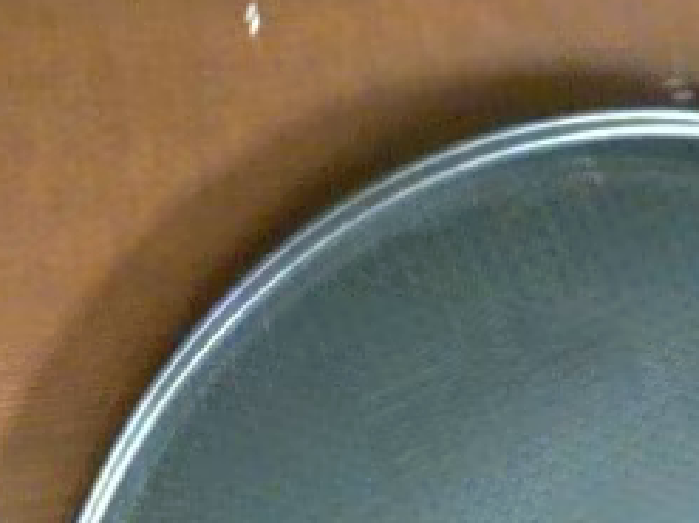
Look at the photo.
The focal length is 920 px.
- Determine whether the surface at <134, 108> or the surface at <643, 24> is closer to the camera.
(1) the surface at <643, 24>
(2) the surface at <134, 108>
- (2) the surface at <134, 108>
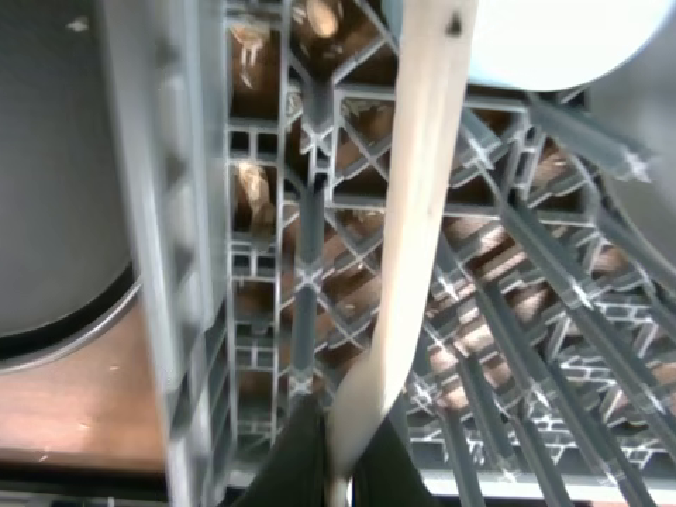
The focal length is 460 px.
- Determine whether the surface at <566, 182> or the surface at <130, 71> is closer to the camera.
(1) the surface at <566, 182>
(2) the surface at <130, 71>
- (2) the surface at <130, 71>
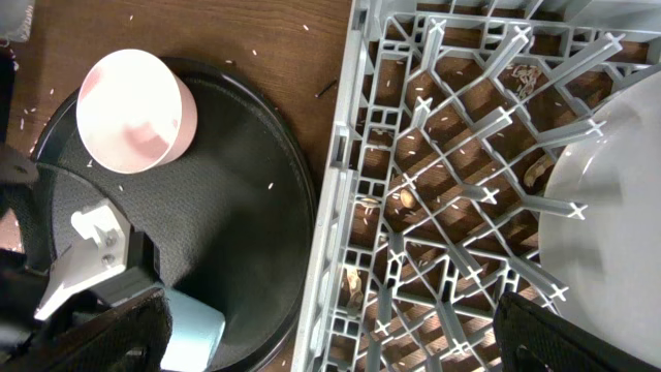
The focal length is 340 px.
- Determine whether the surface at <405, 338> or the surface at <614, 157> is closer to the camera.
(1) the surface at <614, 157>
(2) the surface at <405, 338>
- (1) the surface at <614, 157>
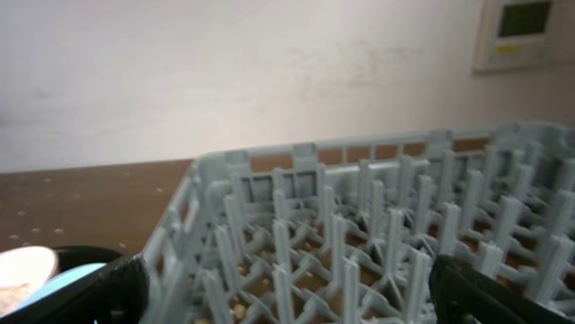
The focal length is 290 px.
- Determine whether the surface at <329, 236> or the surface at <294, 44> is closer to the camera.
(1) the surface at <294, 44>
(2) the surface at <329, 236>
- (2) the surface at <329, 236>
